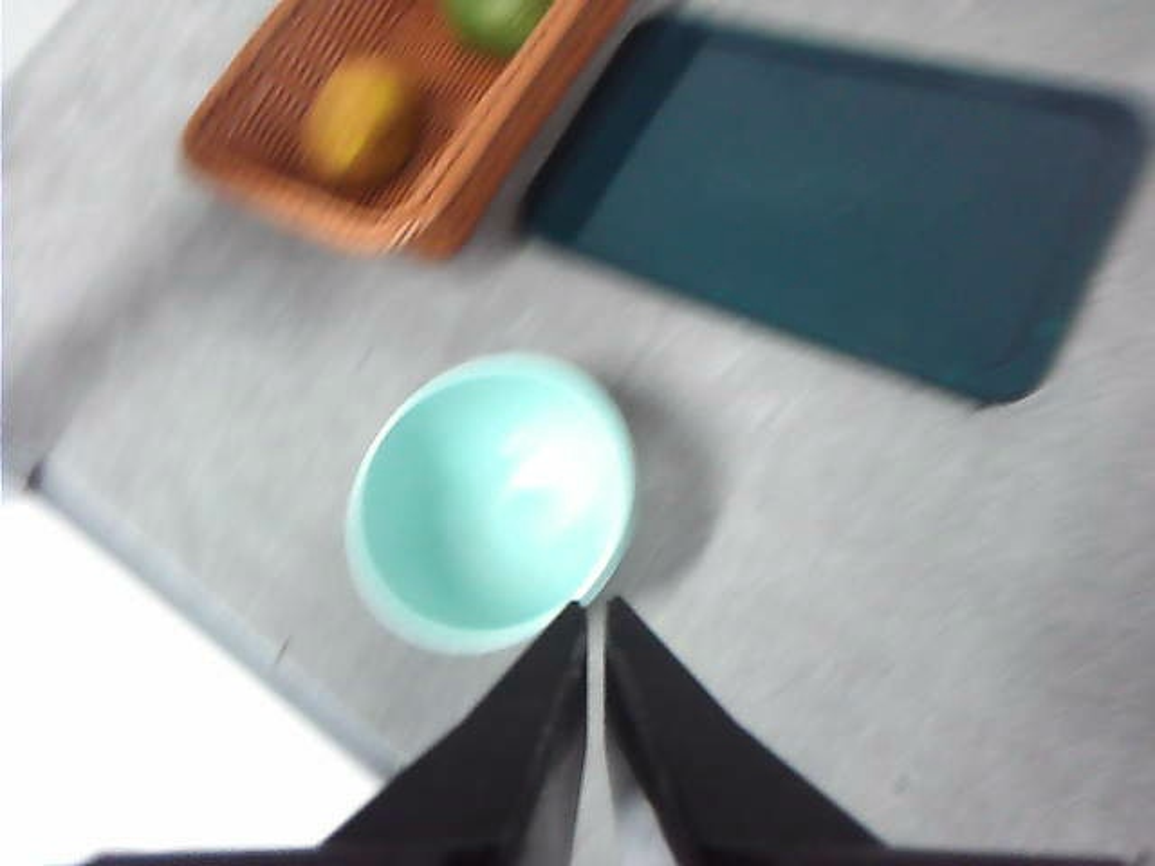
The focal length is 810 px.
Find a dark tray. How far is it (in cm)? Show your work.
Location: (849, 206)
Edge pixels: (597, 87), (1094, 268)
Apparent size = sqrt((1094 - 597)^2 + (268 - 87)^2) = 529 px
Physical size ≈ 27.1 cm
Depth = focal length * physical size / apparent size = 810 * 27.1 / 529 = 41.5 cm
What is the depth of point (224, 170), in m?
0.448
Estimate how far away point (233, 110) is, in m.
0.482
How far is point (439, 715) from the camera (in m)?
0.355
